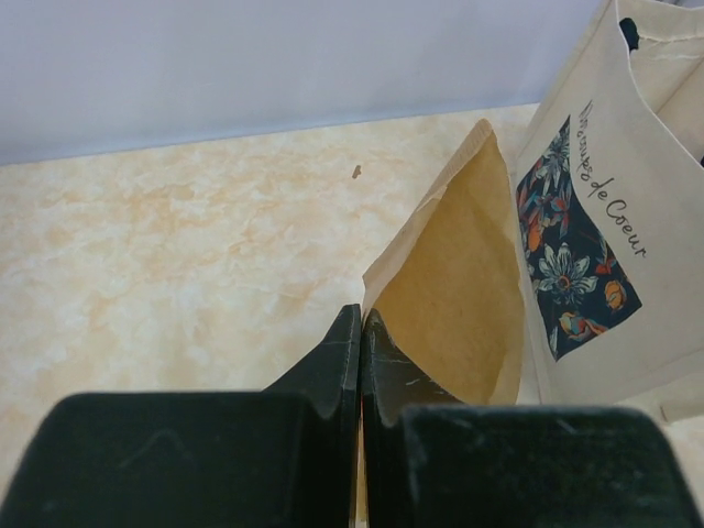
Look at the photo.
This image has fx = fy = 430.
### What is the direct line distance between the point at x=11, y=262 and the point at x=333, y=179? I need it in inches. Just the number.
14.4

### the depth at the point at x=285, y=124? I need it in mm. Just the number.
600

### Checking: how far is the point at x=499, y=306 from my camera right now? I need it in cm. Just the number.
16.1

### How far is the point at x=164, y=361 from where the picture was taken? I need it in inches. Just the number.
16.2

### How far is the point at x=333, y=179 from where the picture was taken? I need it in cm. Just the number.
55.9

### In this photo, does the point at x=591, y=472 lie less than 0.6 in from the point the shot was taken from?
no

